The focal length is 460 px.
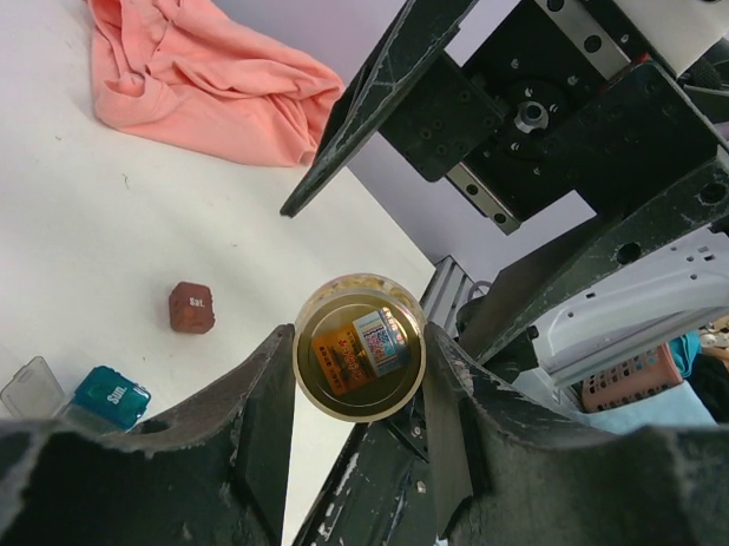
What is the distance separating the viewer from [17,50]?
403mm

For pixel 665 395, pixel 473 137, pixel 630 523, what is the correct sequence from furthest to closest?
pixel 665 395, pixel 473 137, pixel 630 523

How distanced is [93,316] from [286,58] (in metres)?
0.426

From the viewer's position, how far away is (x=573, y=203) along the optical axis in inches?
27.42

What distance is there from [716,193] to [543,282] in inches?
2.55

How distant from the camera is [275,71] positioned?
1.915ft

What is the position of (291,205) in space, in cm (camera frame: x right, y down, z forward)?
(-2.6, -2.4, 16.5)

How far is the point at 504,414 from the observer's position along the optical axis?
7.5 centimetres

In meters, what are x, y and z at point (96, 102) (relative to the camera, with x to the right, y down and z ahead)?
(-0.244, -0.156, 0.416)

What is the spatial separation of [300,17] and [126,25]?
11.71 inches

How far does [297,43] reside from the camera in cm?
71.9

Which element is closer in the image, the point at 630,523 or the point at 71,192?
the point at 630,523

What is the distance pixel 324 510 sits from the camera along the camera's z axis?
6.8cm

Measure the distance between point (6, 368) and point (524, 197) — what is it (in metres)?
0.306

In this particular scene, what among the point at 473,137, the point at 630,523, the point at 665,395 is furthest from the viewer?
the point at 665,395

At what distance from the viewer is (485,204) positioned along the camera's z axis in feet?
0.713

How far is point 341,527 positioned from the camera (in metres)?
0.364

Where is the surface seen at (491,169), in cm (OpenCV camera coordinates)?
(6.0, -4.9, 21.6)

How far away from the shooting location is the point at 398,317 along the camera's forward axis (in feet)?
0.445

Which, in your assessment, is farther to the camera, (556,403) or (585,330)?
(556,403)

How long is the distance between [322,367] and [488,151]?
0.487 ft

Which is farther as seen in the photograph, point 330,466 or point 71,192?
point 71,192

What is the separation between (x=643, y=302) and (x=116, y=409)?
0.424 metres
